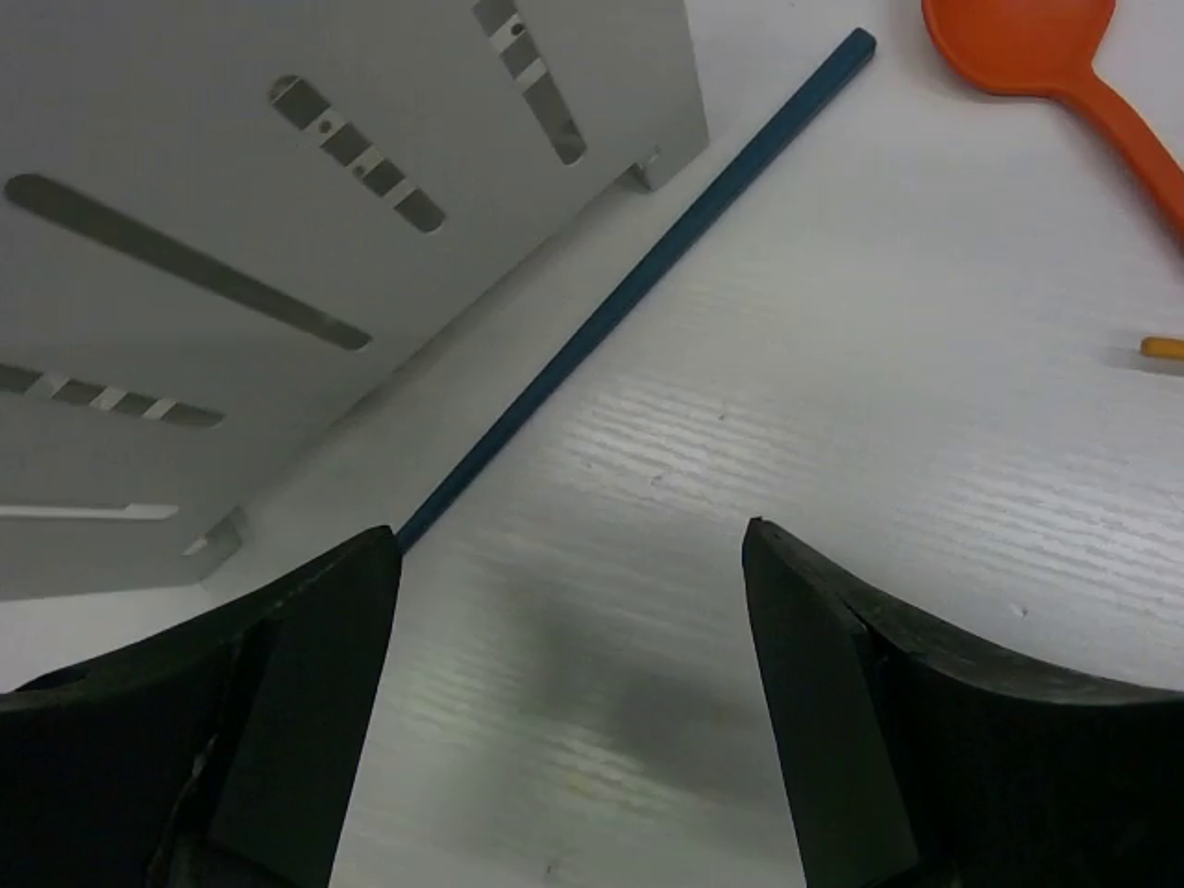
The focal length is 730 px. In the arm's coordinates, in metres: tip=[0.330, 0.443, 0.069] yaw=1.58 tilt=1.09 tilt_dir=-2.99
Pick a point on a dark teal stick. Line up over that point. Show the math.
Dark teal stick: at (857, 50)
Where the gripper would land: (610, 552)
Gap right in the picture ≈ 0.066 m
Gap up in the picture ≈ 0.118 m
Picture right, in the arm's axes = (cos(yaw), sin(yaw)) = (cos(1.58), sin(1.58)) = (-0.009, 1.000)
Picture up, in the arm's axes = (-sin(yaw), cos(yaw)) = (-1.000, -0.009)
Move = gap right × picture right + gap up × picture up = 0.066 × (-0.009, 1.000) + 0.118 × (-1.000, -0.009) = (-0.119, 0.065) m
New position = tip + move = (0.330, 0.443) + (-0.119, 0.065) = (0.211, 0.508) m
Length of the move = √((-0.119)² + 0.065²) = 0.136 m
Lined up before the move (within 0.02 m)? 0.136 ≥ 0.02, so no
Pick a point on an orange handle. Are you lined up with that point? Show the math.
Orange handle: at (1092, 97)
Where the gripper would land: (610, 552)
Gap right in the picture ≈ 0.114 m
Gap up in the picture ≈ 0.097 m
Picture right, in the arm's axes = (cos(yaw), sin(yaw)) = (cos(1.58), sin(1.58)) = (-0.009, 1.000)
Picture up, in the arm's axes = (-sin(yaw), cos(yaw)) = (-1.000, -0.009)
Move = gap right × picture right + gap up × picture up = 0.114 × (-0.009, 1.000) + 0.097 × (-1.000, -0.009) = (-0.098, 0.113) m
New position = tip + move = (0.330, 0.443) + (-0.098, 0.113) = (0.232, 0.556) m
Length of the move = √((-0.098)² + 0.113²) = 0.150 m
Lined up (within 0.02 m)? 0.150 ≥ 0.02, so no
